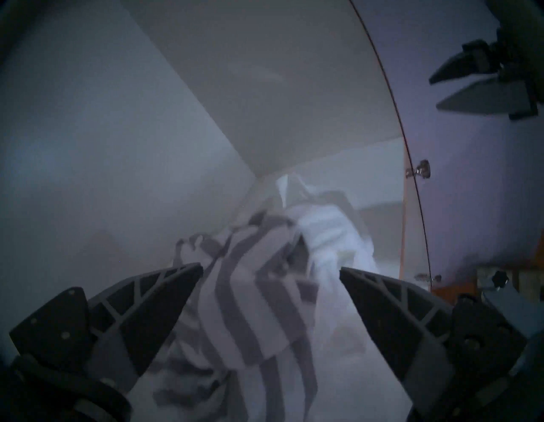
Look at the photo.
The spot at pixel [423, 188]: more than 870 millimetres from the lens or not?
No
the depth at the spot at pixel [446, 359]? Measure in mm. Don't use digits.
Forty-four millimetres
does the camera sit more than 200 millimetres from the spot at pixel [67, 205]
Yes
